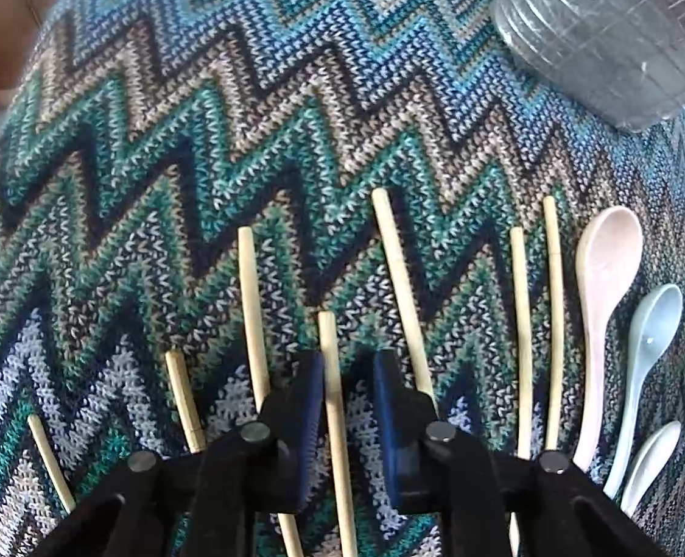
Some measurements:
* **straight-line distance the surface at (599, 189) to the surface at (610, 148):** 4.0 cm
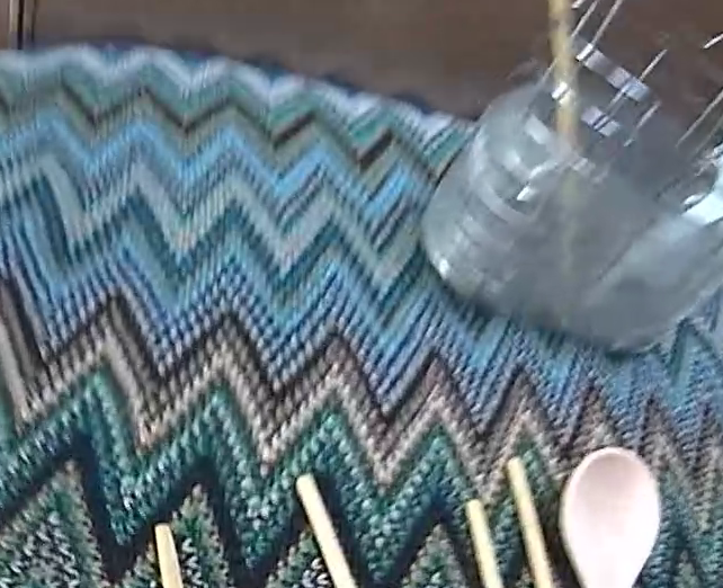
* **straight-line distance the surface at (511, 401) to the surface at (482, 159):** 10.1 cm
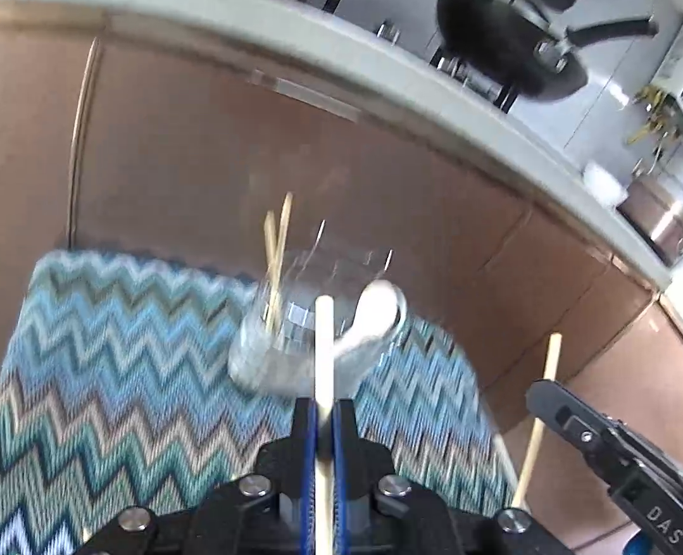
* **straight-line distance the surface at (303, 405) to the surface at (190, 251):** 39.9 cm
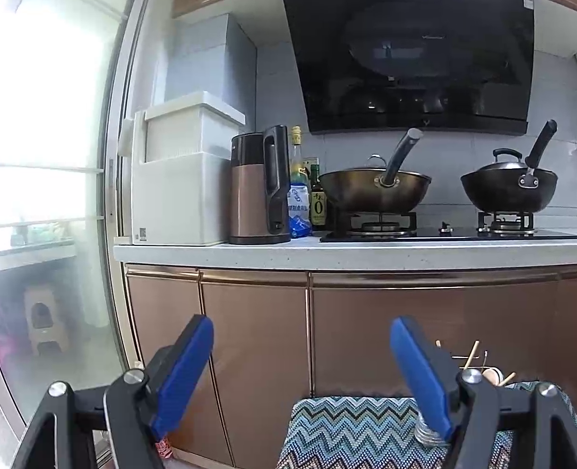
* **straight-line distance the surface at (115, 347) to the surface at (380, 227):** 104.5 cm
